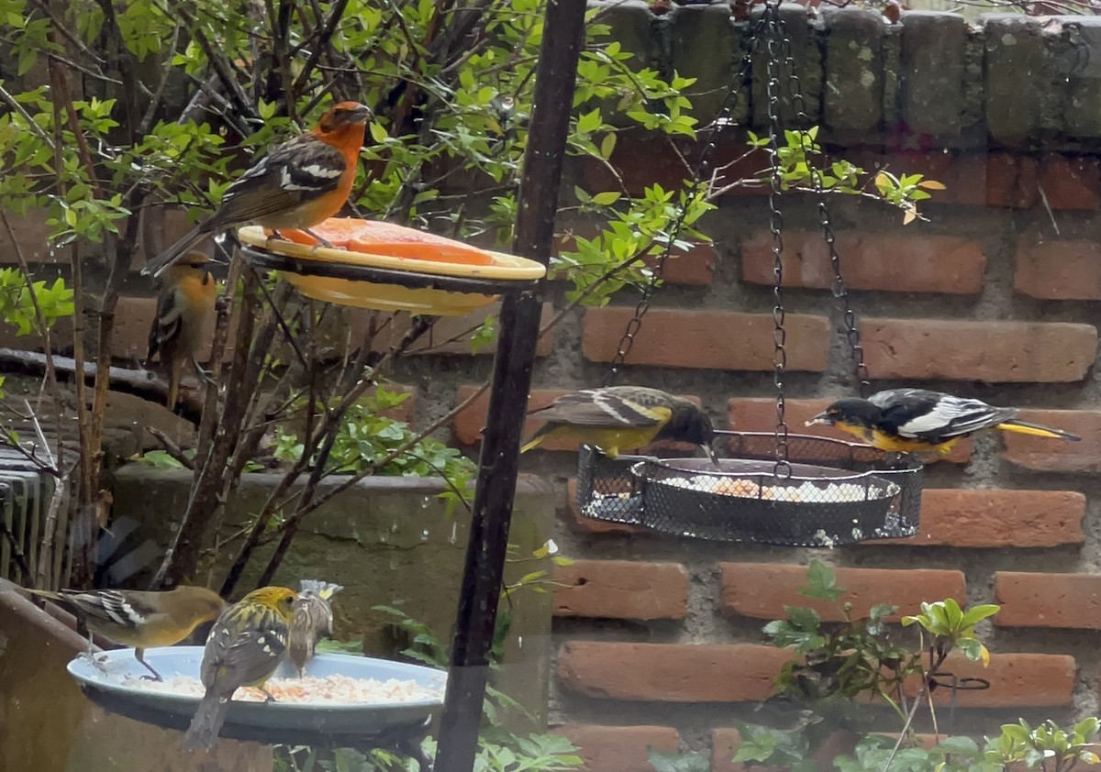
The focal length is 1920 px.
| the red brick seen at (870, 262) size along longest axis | 21 centimetres. |
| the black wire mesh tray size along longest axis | 25 centimetres. |
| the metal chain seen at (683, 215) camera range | 142 centimetres. |
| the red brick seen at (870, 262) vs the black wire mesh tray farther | The red brick. |
